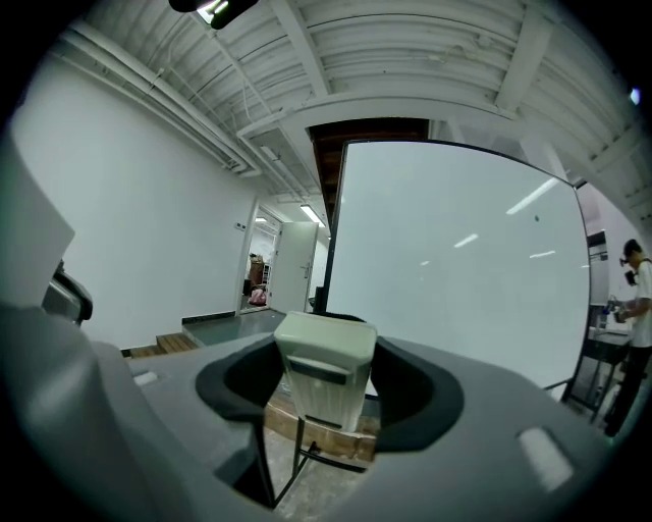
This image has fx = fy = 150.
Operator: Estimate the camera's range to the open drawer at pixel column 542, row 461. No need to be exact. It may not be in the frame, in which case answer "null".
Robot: null
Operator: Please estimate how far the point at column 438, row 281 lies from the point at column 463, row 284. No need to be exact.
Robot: about 7 cm
